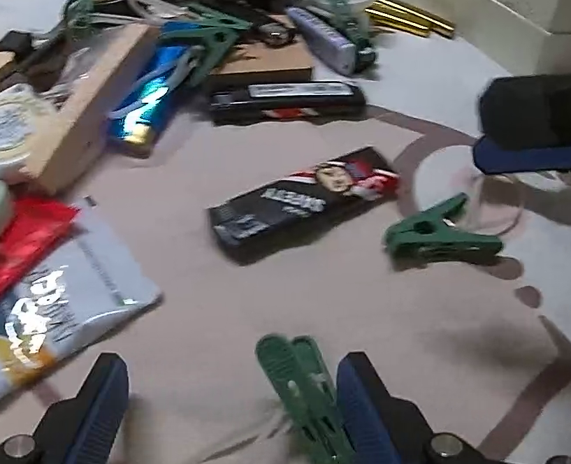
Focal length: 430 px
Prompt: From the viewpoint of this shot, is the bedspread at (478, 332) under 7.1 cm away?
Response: no

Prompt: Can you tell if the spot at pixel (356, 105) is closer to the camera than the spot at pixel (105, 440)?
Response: no

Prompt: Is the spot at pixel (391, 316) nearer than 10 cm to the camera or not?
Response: no

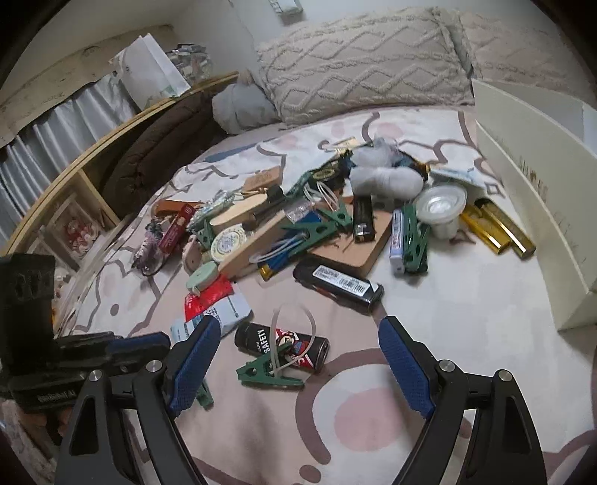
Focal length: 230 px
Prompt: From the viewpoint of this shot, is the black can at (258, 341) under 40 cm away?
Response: yes

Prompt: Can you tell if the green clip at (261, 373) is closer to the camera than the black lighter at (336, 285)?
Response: yes

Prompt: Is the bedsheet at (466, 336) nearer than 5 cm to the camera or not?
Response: no

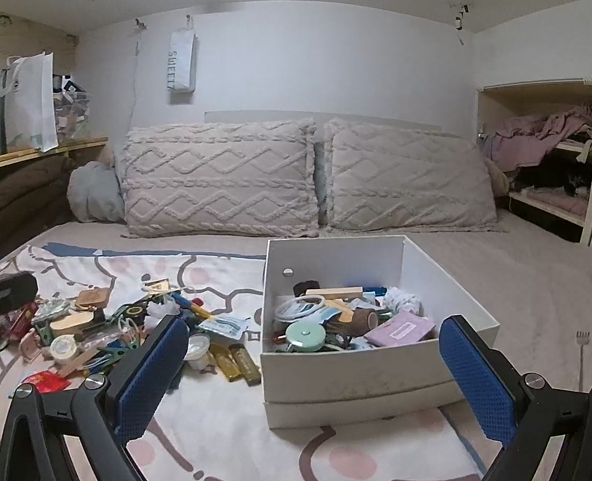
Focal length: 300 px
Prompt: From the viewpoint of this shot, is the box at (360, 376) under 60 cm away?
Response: yes

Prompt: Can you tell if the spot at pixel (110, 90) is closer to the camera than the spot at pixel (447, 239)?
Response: no

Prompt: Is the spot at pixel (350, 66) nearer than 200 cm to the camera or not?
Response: yes

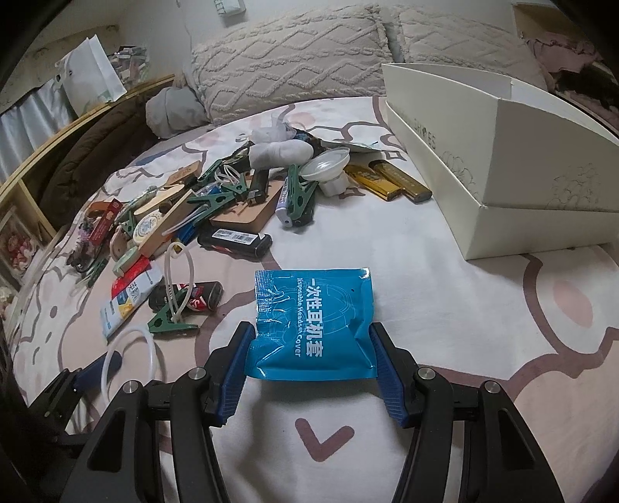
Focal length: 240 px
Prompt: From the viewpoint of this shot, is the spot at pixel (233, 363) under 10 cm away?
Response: yes

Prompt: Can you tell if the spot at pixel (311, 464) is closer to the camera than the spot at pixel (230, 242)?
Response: yes

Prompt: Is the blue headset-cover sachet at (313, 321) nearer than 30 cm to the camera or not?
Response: yes

